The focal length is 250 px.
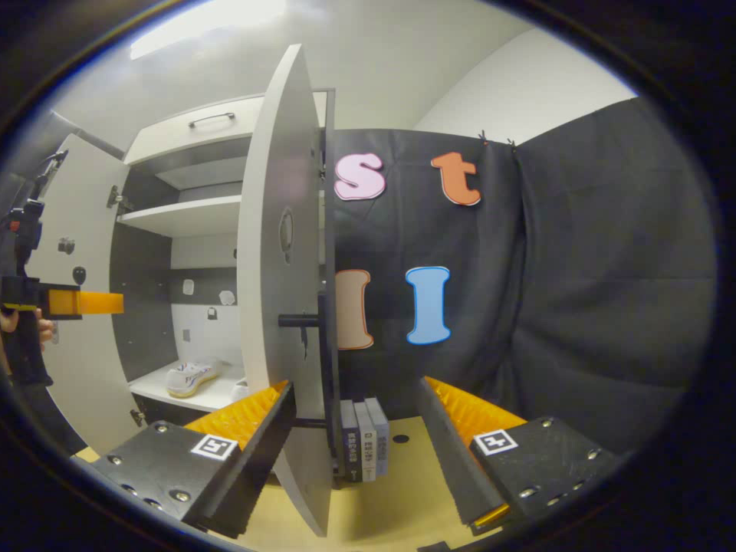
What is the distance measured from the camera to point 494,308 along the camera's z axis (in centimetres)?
82.1

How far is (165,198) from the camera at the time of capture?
20.38 inches

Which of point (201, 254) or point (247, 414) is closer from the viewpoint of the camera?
point (247, 414)

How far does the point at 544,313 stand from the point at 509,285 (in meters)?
0.192

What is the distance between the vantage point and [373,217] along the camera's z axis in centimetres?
85.4

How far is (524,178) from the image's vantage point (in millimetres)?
825

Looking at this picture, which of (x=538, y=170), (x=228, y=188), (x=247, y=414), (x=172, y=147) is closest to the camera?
(x=247, y=414)

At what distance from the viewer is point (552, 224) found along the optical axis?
70.7 centimetres

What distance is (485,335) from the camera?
0.829 meters

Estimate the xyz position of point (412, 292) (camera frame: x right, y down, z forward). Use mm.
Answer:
(153, 64, 838)

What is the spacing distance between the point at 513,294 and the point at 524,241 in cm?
25.3

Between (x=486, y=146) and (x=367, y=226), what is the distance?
717 millimetres

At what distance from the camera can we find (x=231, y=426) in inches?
3.05

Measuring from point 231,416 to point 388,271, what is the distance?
2.538 ft

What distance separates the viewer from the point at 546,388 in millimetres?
619

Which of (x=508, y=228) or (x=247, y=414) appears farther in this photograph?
(x=508, y=228)

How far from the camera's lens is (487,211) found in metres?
0.849

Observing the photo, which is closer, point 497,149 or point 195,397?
point 195,397

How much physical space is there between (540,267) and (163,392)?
1225mm

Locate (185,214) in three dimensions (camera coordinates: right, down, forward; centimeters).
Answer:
(-39.3, -15.7, 41.0)

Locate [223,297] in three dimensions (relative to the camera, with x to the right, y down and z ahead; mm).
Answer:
(-417, 68, 621)

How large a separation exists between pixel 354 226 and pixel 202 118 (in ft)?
2.081

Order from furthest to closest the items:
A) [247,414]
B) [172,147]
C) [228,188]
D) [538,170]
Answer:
[538,170] → [228,188] → [172,147] → [247,414]
